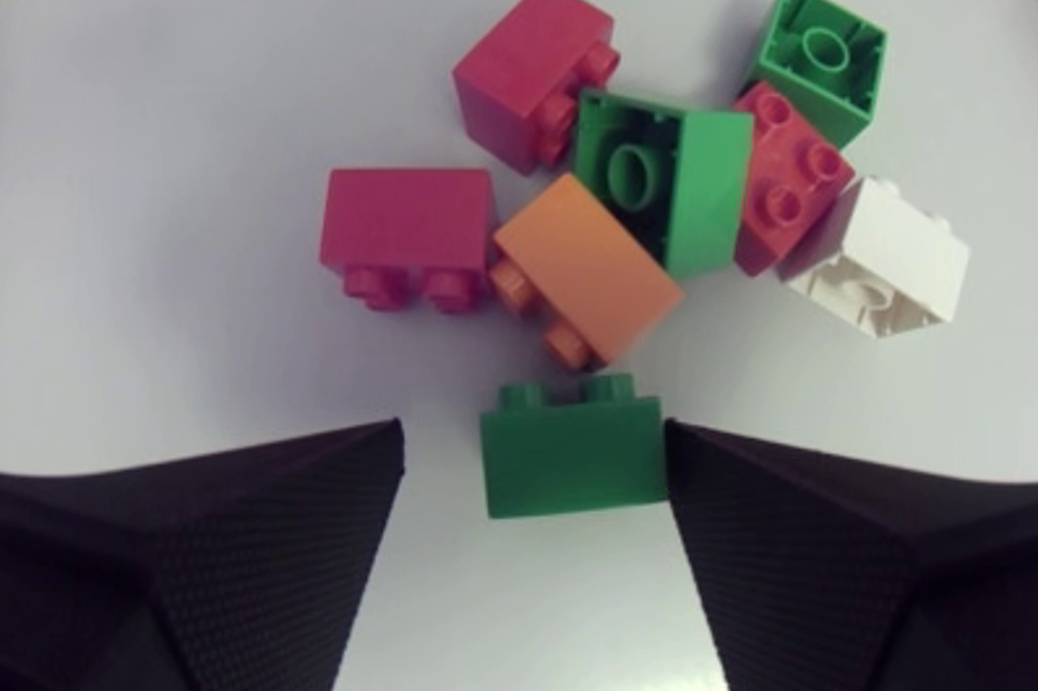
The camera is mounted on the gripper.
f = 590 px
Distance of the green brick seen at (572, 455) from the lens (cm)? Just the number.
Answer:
10.0
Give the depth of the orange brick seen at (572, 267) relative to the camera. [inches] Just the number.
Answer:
4.2
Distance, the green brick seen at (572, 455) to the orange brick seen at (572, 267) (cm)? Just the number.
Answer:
3.3
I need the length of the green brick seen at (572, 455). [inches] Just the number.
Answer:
1.2
